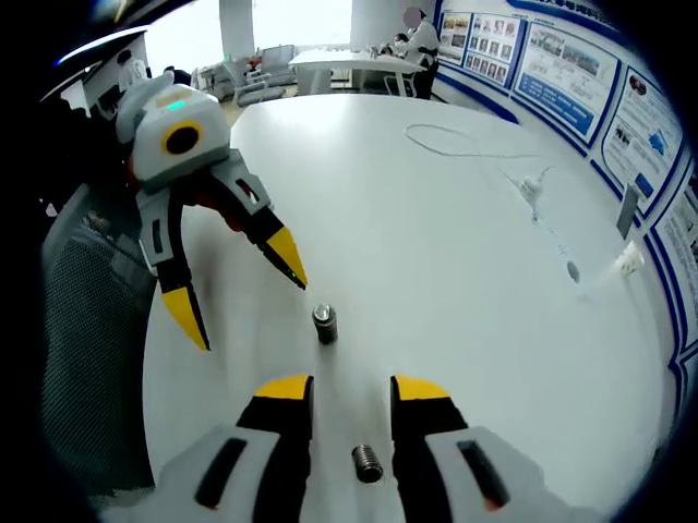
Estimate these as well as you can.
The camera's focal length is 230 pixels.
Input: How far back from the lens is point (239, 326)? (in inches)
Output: about 7.5 inches
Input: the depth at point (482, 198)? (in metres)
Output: about 0.309 metres
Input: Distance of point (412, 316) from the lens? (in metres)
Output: about 0.205 metres
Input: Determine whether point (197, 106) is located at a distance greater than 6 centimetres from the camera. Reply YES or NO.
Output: YES
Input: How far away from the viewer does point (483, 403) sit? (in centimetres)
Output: about 15.9 centimetres
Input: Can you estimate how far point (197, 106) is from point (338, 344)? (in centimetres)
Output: about 21.4 centimetres
